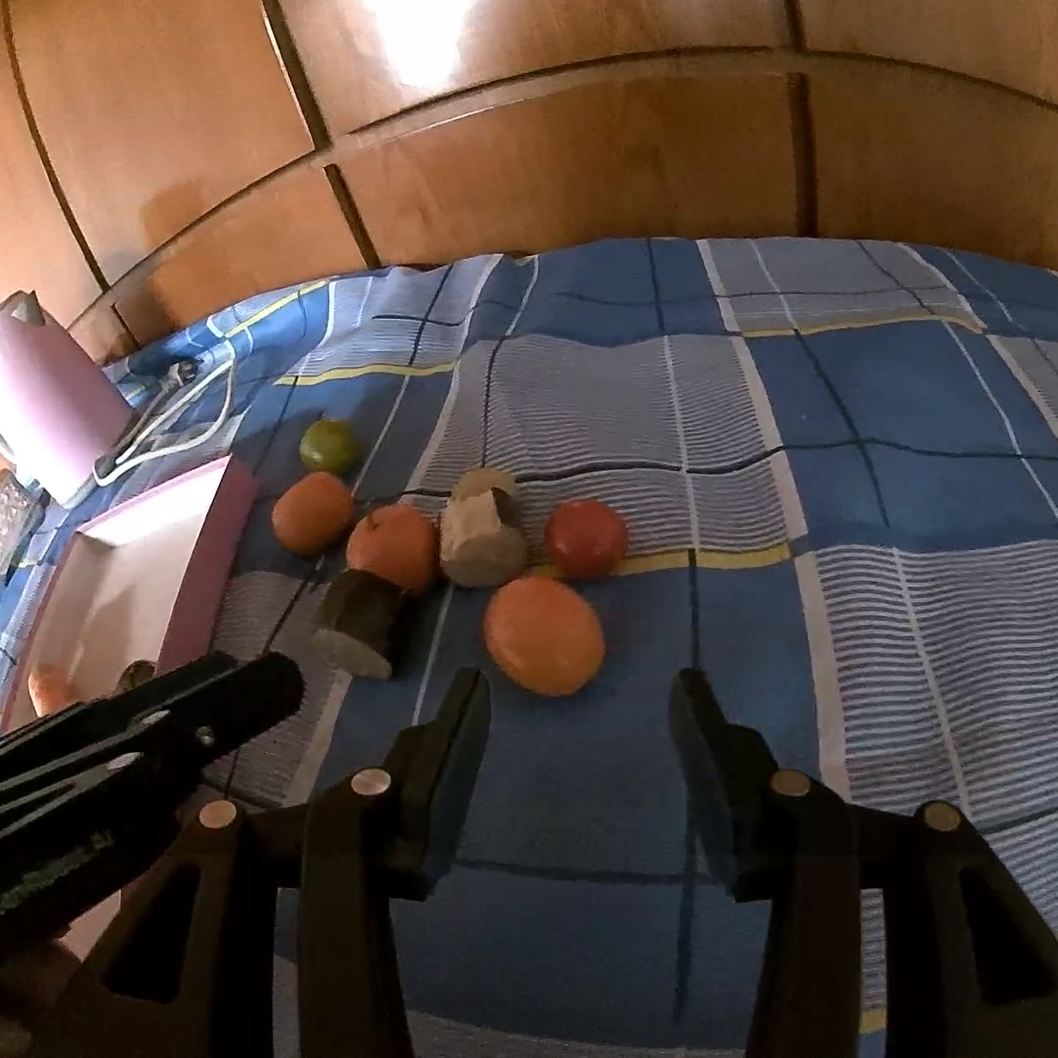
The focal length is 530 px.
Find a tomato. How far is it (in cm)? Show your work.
Position in the image: (588, 535)
Edge pixels: (544, 539), (627, 539)
Apparent span = 627 − 544 = 83 px
Real span ≈ 3.0 cm
Distance = focal length × real span / apparent span = 530 × 3.0 / 83 = 19.2 cm
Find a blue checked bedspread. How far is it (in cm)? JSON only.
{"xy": [950, 540], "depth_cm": 16.7}
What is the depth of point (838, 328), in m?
0.26
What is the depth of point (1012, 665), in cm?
12.9
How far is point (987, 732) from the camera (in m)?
0.12
